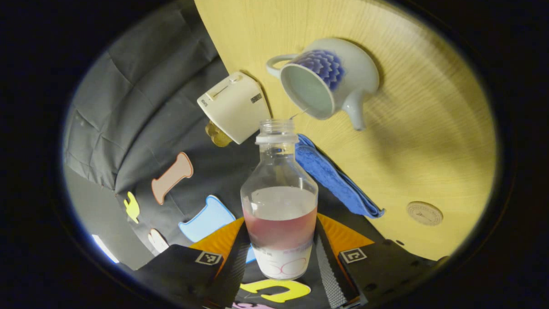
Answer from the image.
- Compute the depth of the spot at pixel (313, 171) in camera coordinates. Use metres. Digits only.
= 0.489
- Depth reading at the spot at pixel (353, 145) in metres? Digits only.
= 0.259
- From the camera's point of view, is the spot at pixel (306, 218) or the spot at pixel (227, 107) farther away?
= spot at pixel (227, 107)
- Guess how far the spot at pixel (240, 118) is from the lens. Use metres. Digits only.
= 0.409
